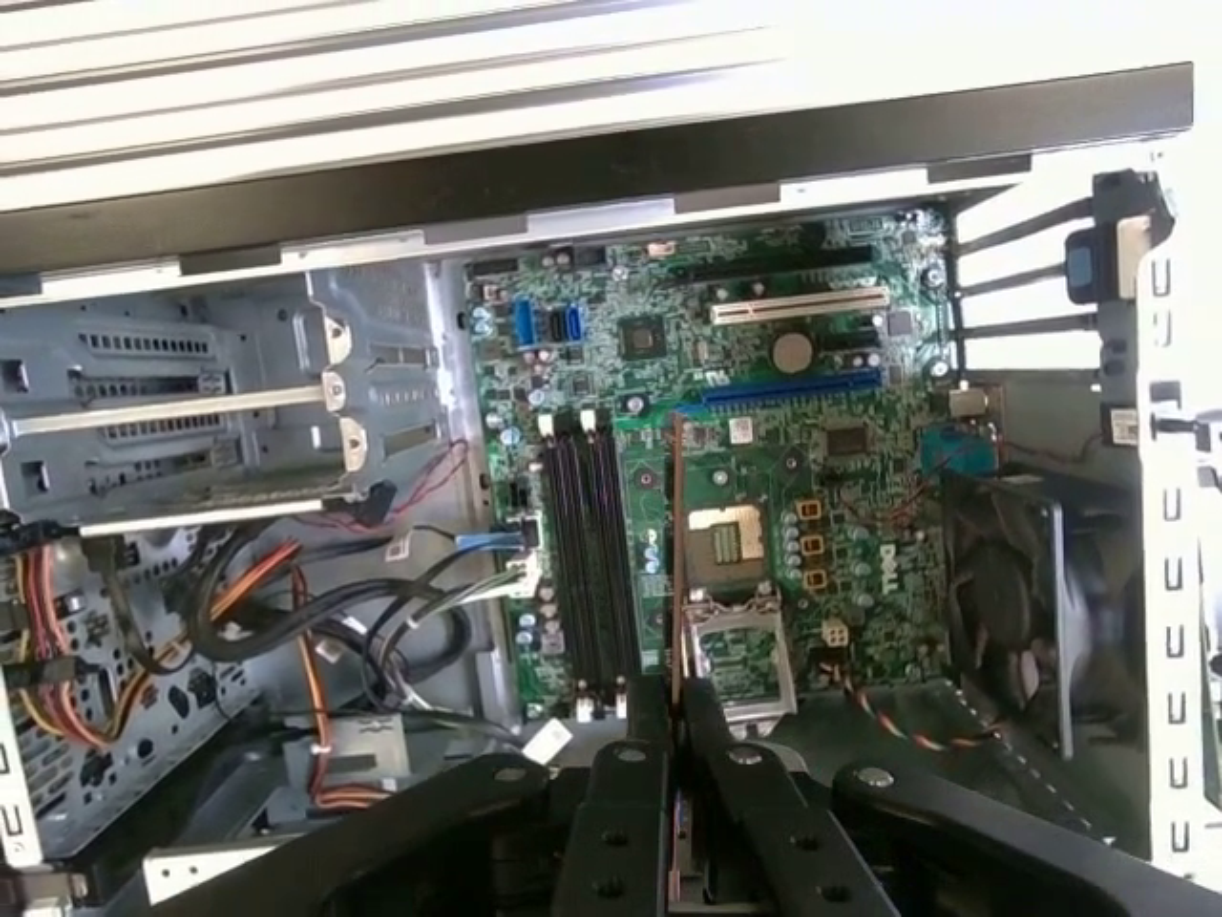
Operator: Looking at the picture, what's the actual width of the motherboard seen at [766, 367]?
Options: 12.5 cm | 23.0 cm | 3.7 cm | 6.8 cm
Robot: 23.0 cm
